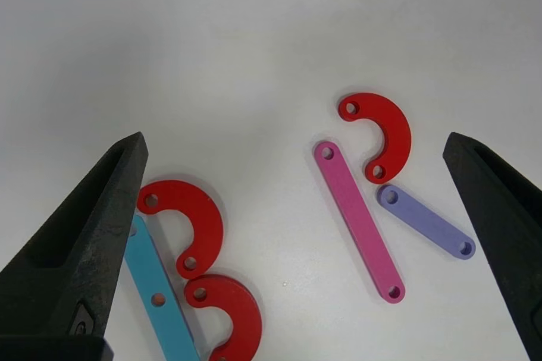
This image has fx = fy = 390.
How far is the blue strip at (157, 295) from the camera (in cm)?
25.6
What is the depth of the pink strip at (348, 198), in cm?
28.9
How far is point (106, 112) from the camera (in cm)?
26.4
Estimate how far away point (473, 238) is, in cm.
29.7
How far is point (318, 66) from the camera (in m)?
0.283
